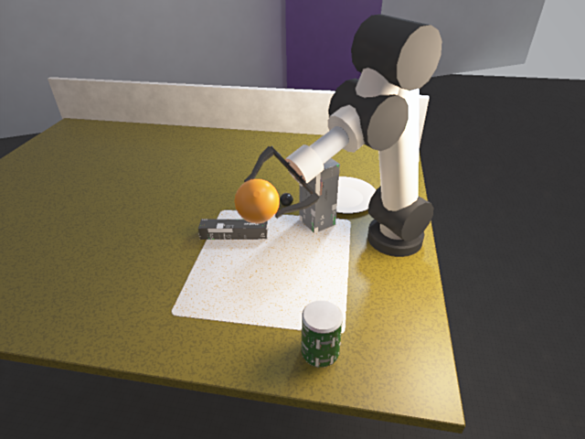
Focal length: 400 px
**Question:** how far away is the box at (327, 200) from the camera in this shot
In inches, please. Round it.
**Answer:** 41 inches.

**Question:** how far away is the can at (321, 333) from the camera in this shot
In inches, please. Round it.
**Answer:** 27 inches.

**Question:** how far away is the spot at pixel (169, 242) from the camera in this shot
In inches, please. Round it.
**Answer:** 41 inches.

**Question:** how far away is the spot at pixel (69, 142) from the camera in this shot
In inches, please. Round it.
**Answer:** 60 inches.

